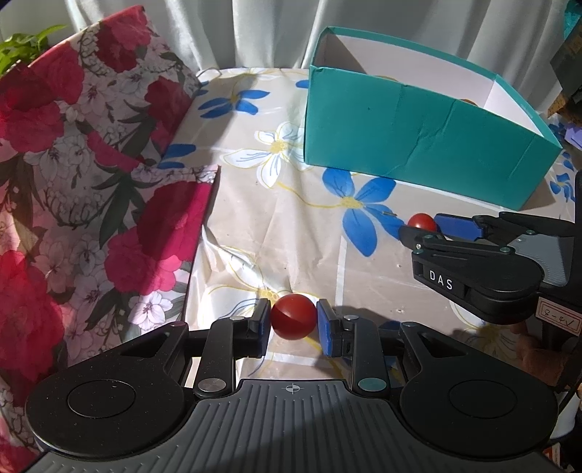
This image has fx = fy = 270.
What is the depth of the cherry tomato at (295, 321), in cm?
14.7
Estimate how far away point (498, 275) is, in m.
0.11
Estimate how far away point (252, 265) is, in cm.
21.0
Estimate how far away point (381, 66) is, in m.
0.34
